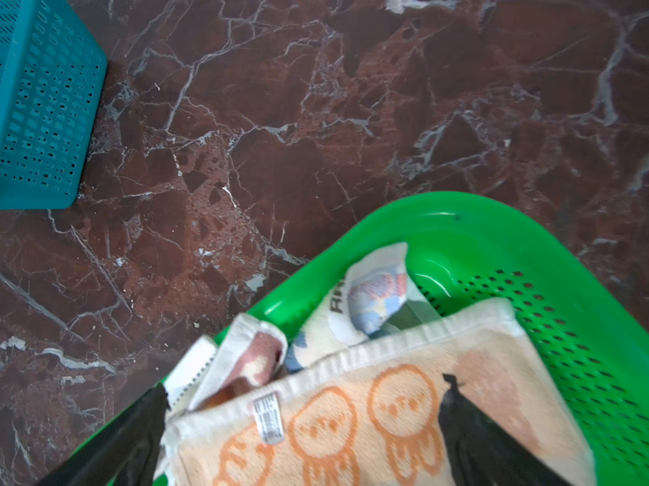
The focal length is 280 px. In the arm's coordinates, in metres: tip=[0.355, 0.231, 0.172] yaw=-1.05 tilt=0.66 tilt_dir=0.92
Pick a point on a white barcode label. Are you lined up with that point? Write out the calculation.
White barcode label: at (266, 403)
Going straight down, the gripper lands at: (331, 349)
Offset right in the picture ≈ -0.040 m
Offset up in the picture ≈ -0.031 m
Picture right, in the arm's axes = (cos(yaw), sin(yaw)) = (cos(-1.05), sin(-1.05)) = (0.498, -0.867)
Picture up, in the arm's axes = (-sin(yaw), cos(yaw)) = (0.867, 0.498)
Move = offset right · picture right + offset up · picture up = -0.040 · (0.498, -0.867) + (-0.031) · (0.867, 0.498) = (-0.047, 0.019) m
Target = tip + move = (0.355, 0.231) + (-0.047, 0.019) = (0.308, 0.250) m
Length of the move = √((-0.047)² + 0.019²) = 0.051 m
Lined up (within 0.02 m)? 0.051 ≥ 0.02, so no
